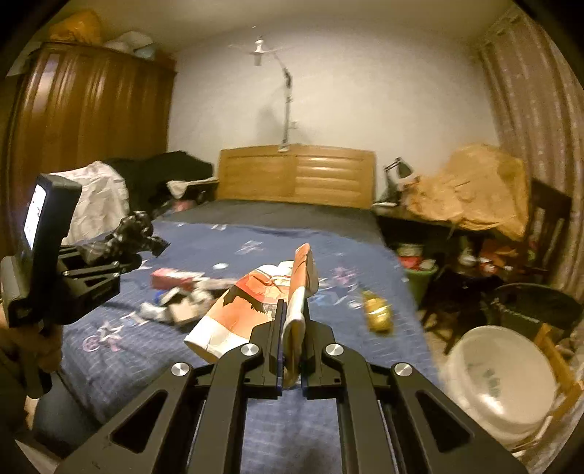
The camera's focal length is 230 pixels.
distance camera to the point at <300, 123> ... 1.8 meters
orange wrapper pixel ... <256, 303>
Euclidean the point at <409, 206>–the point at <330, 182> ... 0.7 meters
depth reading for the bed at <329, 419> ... 0.2 meters
